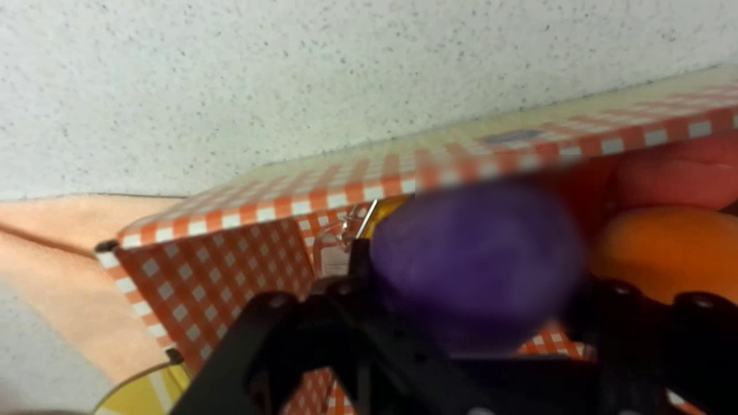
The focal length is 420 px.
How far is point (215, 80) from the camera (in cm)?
20.5
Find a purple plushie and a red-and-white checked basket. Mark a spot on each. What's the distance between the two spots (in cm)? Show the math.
Purple plushie: at (478, 253), depth ≈ 12.8 cm
Red-and-white checked basket: at (218, 282), depth ≈ 17.5 cm
Offset in the image plane ≈ 9.7 cm
Depth offset = 17.5 − 12.8 = 4.7 cm
Total distance = √(offset in the image plane² + depth offset²) = √(9.7² + 4.7²) = 10.8 cm
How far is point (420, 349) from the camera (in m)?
0.090
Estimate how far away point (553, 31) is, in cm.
18.9
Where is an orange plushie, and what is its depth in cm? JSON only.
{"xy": [671, 253], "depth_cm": 14.6}
